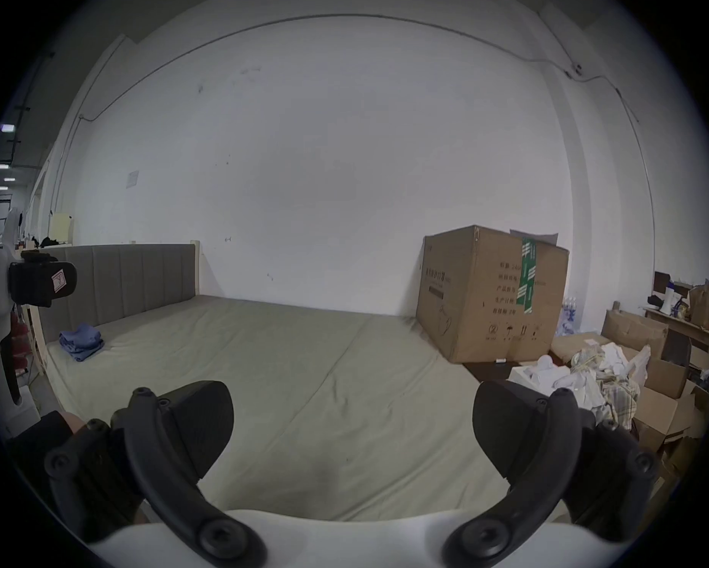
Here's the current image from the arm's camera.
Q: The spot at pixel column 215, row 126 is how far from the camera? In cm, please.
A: 115.5
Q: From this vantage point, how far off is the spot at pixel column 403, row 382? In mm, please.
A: 585
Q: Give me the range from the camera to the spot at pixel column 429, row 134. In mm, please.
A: 1154
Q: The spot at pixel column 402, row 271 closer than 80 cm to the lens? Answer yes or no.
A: no
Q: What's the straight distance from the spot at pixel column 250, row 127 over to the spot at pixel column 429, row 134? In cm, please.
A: 125.3
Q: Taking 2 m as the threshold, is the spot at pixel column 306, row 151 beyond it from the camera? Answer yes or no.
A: no
